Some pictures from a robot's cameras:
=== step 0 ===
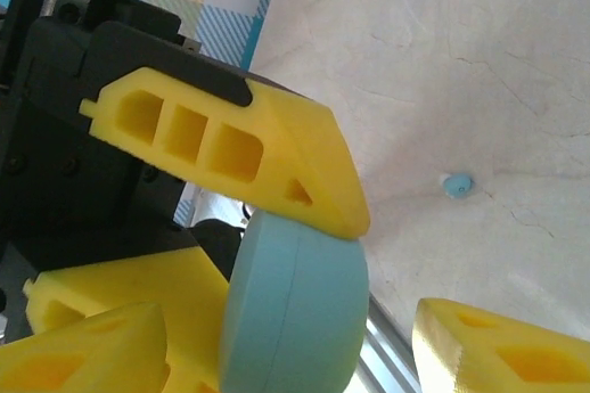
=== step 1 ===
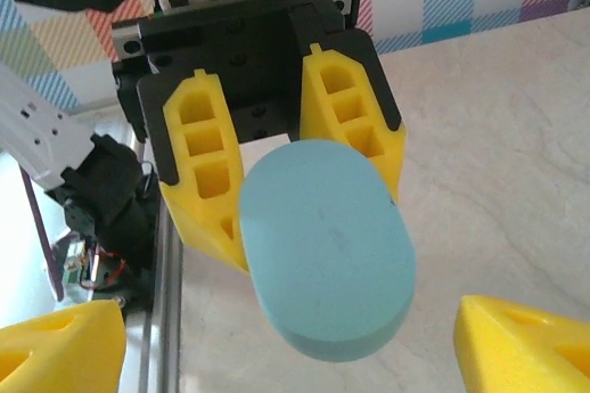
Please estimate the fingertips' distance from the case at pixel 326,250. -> 21 mm
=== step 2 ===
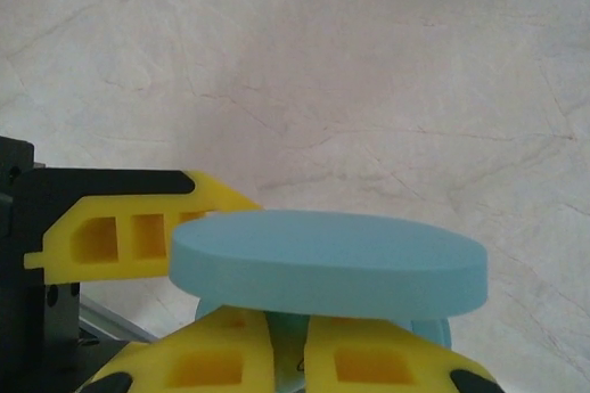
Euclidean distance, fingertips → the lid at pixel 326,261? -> 31 mm
